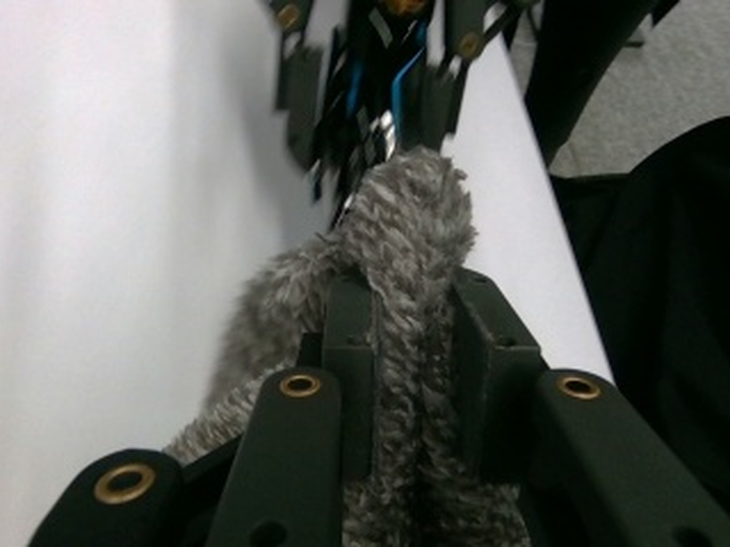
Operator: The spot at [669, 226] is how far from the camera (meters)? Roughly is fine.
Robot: 0.32 m
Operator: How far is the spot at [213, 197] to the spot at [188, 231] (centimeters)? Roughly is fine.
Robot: 2 cm
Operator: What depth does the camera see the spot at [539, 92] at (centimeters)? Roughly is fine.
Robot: 40 cm
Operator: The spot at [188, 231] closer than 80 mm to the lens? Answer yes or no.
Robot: no
